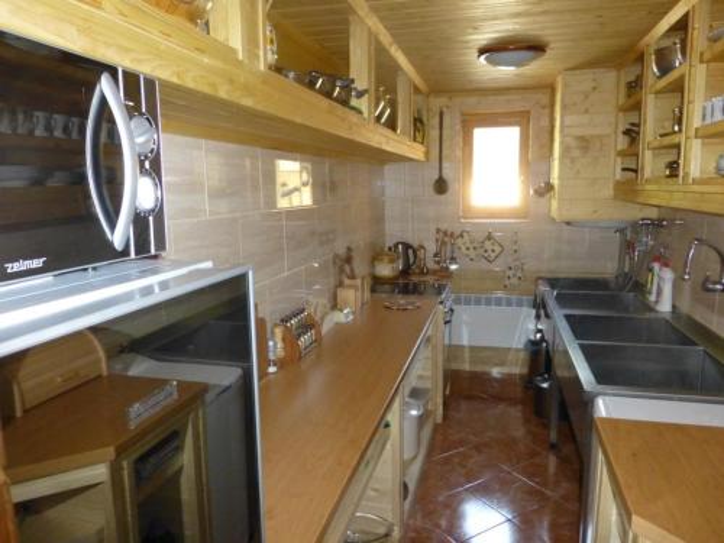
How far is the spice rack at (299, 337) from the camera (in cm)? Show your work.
Edges: (275, 349), (319, 322)
Actual size ≈ 20.6 cm
Size in the image = √((319 − 275)² + (349 − 322)²) = 52 px
Focal length ≈ 540 px
Distance = focal length × actual size / size in the image = 540 × 20.6 / 52 = 213.9 cm
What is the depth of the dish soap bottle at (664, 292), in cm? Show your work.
Edges: (666, 266), (662, 313)
Actual size ≈ 24.2 cm
Size in the image = √((666 − 662)² + (313 − 266)²) = 47 px
Distance = focal length × actual size / size in the image = 540 × 24.2 / 47 = 278.0 cm
